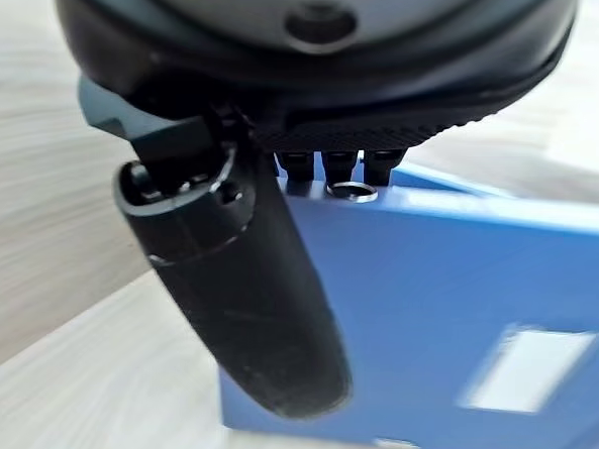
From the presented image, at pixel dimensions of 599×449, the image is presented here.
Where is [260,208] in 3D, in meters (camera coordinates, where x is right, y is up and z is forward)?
(-0.008, 0.003, 0.065)

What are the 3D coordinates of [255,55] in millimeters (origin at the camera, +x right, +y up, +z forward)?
(-7, 28, 52)

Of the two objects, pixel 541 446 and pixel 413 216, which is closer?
pixel 413 216

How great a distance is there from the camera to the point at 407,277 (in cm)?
12.3

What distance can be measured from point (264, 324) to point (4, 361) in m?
0.381

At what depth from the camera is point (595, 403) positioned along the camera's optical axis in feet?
0.479

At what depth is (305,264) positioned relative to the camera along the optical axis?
0.269 feet

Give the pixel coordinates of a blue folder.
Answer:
(467, 311)

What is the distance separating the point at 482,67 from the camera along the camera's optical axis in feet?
0.152

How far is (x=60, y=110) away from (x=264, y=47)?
0.331m

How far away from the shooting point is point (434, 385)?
0.521ft

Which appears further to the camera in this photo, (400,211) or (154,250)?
(400,211)

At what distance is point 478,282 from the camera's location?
0.393ft

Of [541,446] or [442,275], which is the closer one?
[442,275]

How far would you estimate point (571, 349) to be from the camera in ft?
0.425

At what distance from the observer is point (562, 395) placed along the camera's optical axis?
0.484 feet

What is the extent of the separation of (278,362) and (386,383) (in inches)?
4.27

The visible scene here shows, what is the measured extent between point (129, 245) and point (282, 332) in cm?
38.5
